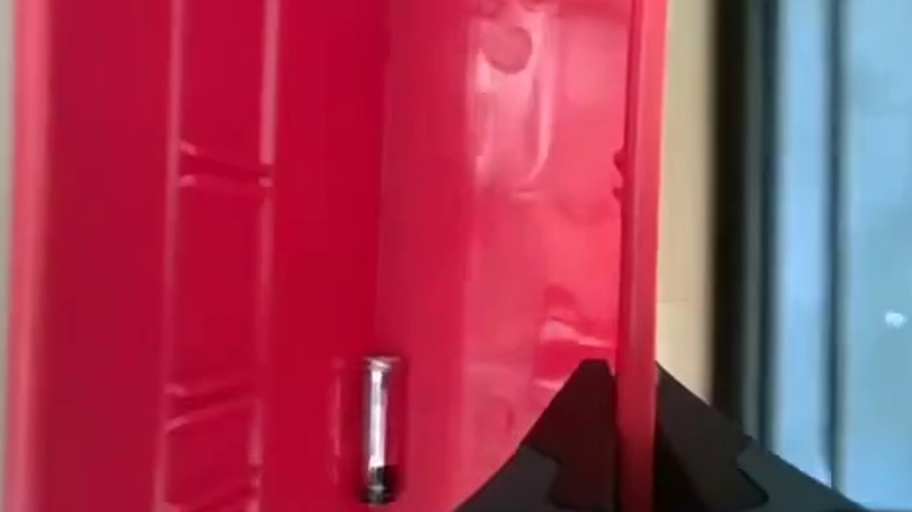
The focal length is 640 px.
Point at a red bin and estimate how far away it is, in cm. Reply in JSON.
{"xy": [339, 119], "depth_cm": 15.9}
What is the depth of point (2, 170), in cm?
14.6
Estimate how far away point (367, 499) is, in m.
0.175
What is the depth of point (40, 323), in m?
0.090
